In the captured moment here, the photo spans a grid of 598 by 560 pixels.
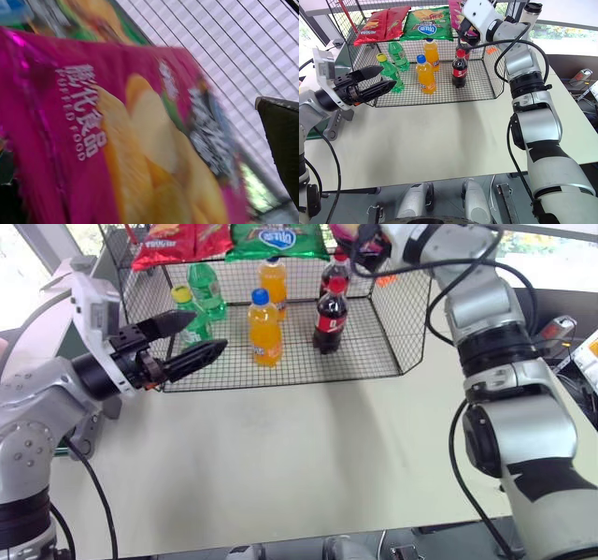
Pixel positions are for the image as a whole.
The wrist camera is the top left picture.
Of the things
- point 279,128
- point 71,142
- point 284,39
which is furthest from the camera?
point 284,39

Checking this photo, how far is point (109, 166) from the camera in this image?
72 millimetres

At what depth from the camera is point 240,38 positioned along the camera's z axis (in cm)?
67.9

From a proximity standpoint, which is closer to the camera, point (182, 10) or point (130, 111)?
point (130, 111)

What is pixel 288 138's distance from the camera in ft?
0.272

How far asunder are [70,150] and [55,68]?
0.021 metres

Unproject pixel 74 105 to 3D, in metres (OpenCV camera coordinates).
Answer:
(-0.020, -0.002, 0.067)

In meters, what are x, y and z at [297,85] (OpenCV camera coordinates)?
(0.378, -0.068, 0.673)

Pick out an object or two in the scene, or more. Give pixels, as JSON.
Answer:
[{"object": "bag", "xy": [127, 140]}]

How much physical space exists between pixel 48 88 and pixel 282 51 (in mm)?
716

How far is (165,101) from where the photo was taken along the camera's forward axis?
0.115 m

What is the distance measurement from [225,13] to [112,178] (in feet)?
2.279

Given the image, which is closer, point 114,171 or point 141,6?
point 114,171

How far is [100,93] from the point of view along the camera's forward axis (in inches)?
3.12

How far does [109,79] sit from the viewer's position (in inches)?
3.28

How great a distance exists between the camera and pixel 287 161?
8.5cm

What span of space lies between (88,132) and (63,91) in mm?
13

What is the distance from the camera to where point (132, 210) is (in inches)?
2.92
